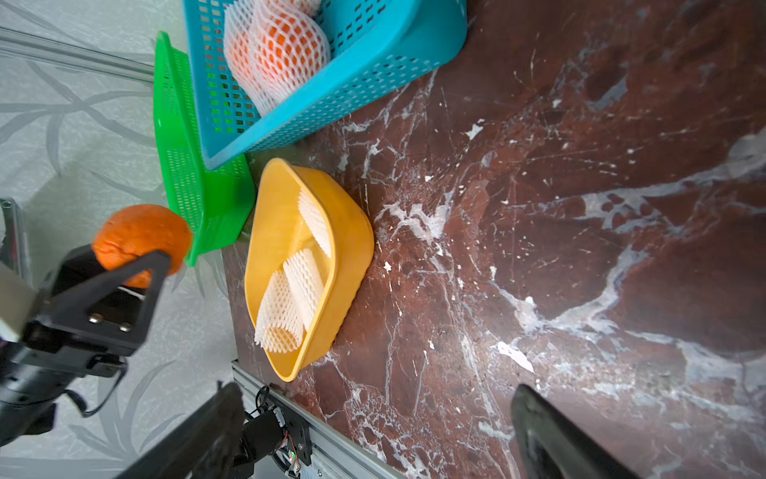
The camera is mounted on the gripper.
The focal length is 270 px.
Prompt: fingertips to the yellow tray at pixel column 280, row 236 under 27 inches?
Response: yep

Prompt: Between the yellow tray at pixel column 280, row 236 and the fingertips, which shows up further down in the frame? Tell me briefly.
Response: The fingertips are further down in the frame.

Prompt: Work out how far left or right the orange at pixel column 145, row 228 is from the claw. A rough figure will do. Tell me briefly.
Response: 8 inches left, roughly.

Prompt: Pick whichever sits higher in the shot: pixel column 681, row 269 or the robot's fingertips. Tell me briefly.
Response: Pixel column 681, row 269 is higher in the shot.

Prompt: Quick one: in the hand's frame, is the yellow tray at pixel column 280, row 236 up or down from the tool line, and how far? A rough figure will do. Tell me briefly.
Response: Move the gripper 3 inches down.

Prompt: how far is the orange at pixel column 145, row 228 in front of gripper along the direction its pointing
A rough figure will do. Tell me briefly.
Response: 6 inches ahead.

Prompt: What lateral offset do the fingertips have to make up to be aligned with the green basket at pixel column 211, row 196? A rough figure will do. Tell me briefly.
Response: It's 10 inches left.

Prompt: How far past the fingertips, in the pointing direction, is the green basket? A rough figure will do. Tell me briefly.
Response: 13 inches forward.

